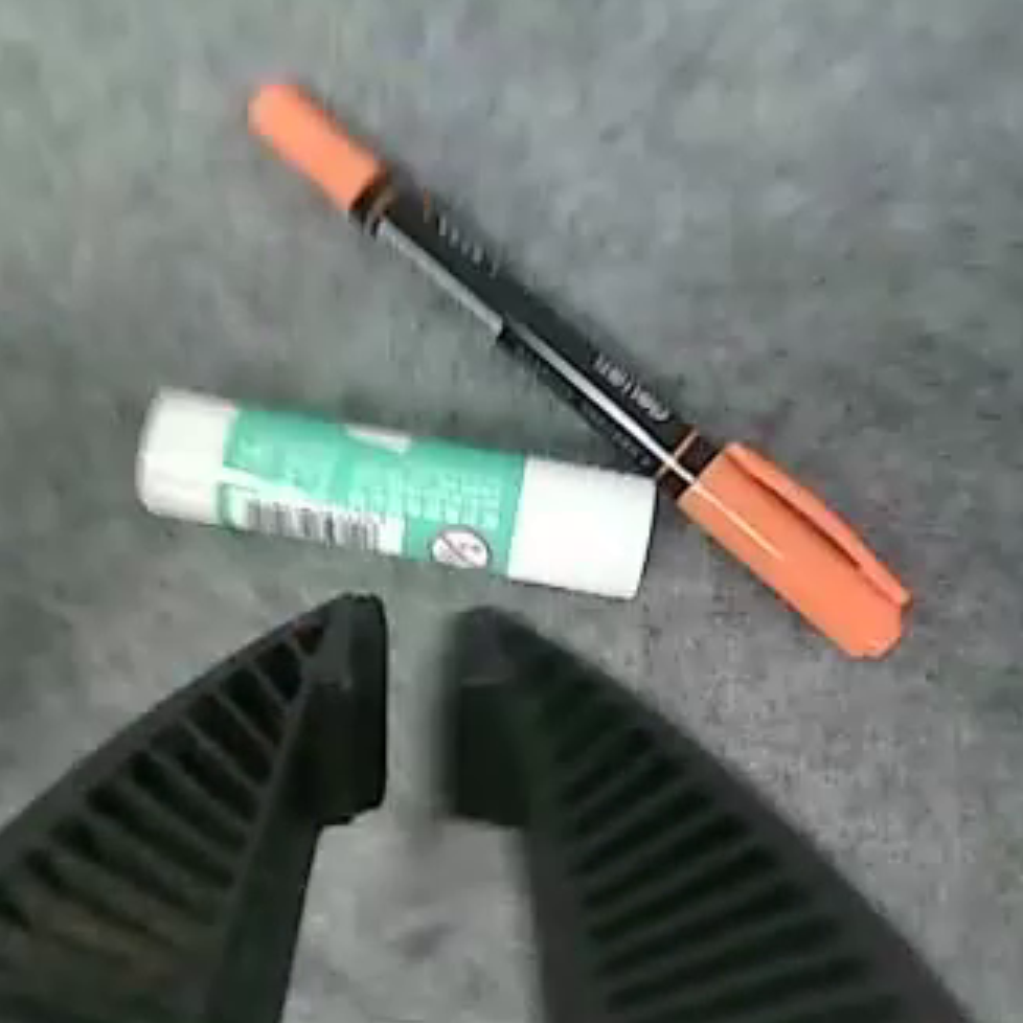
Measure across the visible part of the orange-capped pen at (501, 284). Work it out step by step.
True span ≈ 15.0 cm
Edge pixels: (272, 82), (900, 637)
Span in the image = √((900 - 272)² + (637 - 82)²) = 838 px
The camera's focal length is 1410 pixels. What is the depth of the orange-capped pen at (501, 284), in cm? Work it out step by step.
Depth = focal length · true span / span in the image = 1410 · 15.0 / 838 = 25.2 cm
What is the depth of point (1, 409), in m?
0.255
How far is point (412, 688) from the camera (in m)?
0.240
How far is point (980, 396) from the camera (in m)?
0.250
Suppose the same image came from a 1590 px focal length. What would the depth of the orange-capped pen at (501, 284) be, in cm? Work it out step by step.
Depth = focal length · true span / span in the image = 1590 · 15.0 / 838 = 28.5 cm
